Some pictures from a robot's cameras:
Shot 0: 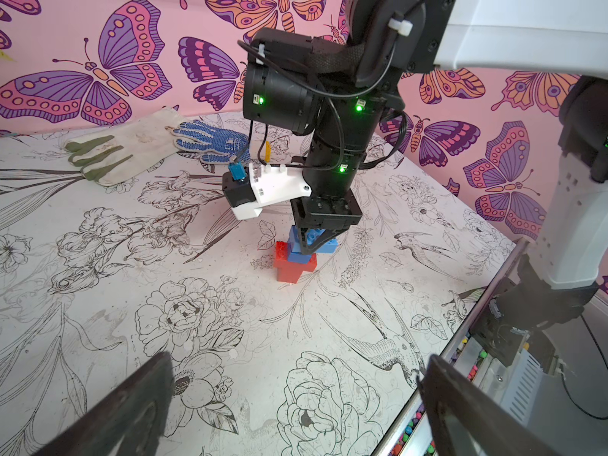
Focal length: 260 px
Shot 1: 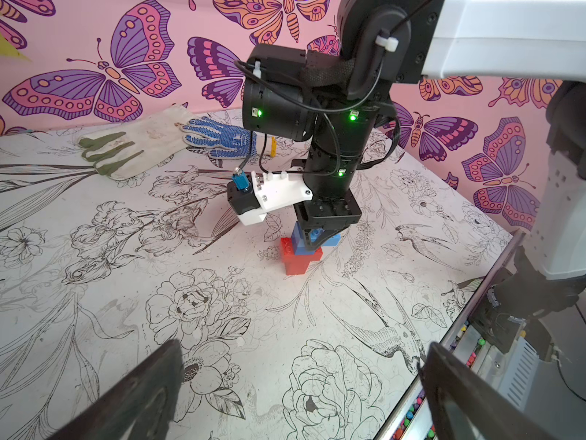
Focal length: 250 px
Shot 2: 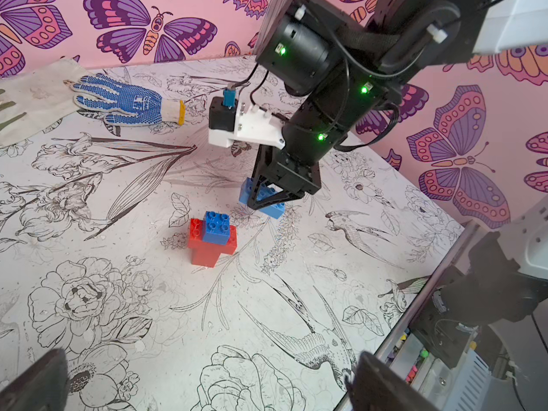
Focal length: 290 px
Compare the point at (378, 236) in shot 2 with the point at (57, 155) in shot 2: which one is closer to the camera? The point at (57, 155) in shot 2
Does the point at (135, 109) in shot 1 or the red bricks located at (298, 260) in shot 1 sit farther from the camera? The point at (135, 109) in shot 1
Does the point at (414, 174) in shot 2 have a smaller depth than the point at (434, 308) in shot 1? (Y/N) N
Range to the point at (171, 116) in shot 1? 23.9 in
